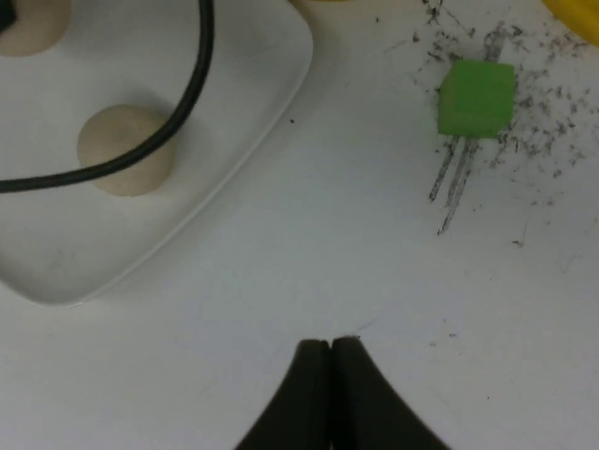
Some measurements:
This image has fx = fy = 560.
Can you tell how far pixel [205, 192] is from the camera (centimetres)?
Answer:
The camera is 34.5 cm from pixel [205, 192].
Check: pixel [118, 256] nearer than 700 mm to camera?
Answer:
Yes
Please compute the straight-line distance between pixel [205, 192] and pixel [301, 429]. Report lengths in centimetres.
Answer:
27.6 cm
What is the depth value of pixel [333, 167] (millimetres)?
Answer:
I'd estimate 353 mm.
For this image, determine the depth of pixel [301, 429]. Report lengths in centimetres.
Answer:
Close to 8.0 cm.
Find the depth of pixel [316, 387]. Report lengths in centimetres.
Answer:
About 9.3 cm from the camera.
